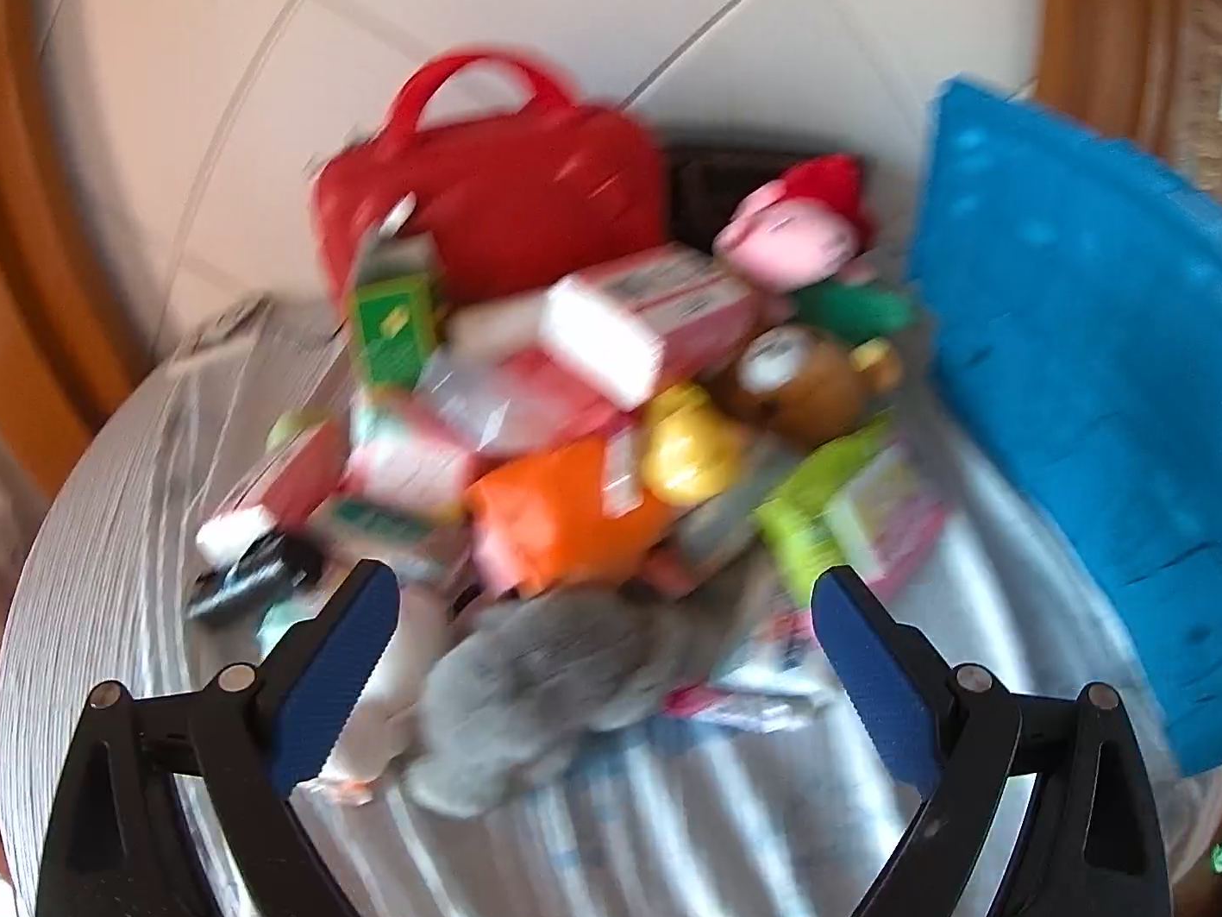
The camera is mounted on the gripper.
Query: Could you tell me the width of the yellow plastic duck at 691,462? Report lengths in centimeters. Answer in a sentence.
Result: From the image, the width of the yellow plastic duck at 691,462 is estimated at 5.6 cm.
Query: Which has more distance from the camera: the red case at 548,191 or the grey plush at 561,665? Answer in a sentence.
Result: Of the grey plush at 561,665 and the red case at 548,191, the more remote from the camera is the red case.
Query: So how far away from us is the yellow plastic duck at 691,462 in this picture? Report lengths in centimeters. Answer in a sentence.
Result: The distance between the lens and the yellow plastic duck at 691,462 is 29.9 cm.
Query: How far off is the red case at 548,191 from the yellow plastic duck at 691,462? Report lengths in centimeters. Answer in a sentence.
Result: The estimated distance from the red case at 548,191 to the yellow plastic duck at 691,462 is 22.1 cm.
